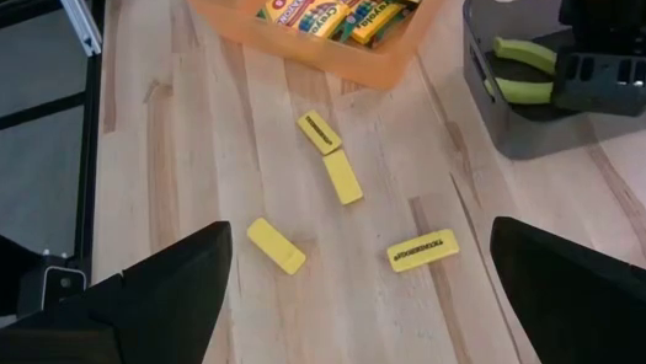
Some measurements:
What's nearer the camera in this picture, pixel (99,67) or pixel (139,306)?
=> pixel (139,306)
hey which is further back, pixel (492,296) or pixel (87,127)
=> pixel (87,127)
What is the true 3D distance from pixel (220,150) to pixel (139,306)? Roughly is fine.
=> 14 inches
Let me know the depth of pixel (85,242). Roughly is fine.
=> 16 inches
How far off is pixel (558,249) from whoever took this picture? Roughly is fine.
=> 3 inches
What is the true 3D distance from pixel (492,296) to pixel (85,242)? Roughly is fine.
=> 15 inches
Estimate the distance from the camera to pixel (220,150). Roughly is fine.
=> 17 inches
